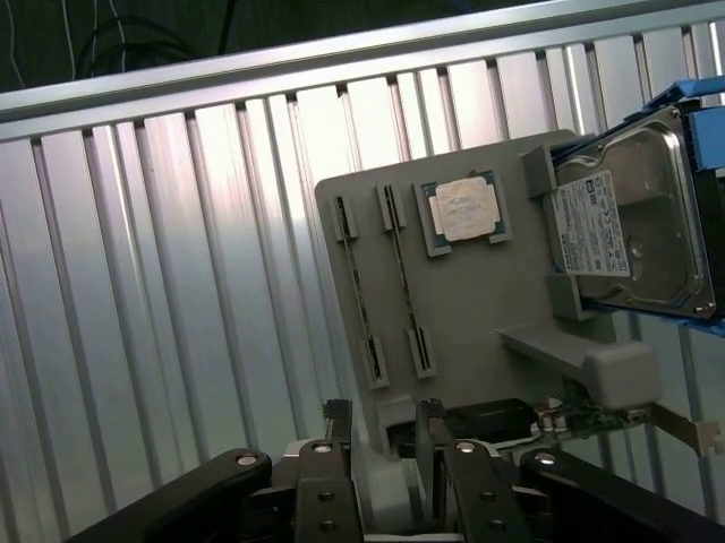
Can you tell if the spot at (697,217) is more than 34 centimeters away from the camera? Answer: No.
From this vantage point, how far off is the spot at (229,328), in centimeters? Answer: 34.5 centimeters.
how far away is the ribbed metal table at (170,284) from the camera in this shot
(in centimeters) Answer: 34.4 centimeters.
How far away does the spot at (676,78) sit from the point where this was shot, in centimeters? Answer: 35.2 centimeters.
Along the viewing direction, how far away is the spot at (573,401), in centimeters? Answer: 31.6 centimeters.
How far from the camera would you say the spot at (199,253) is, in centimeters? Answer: 34.4 centimeters.
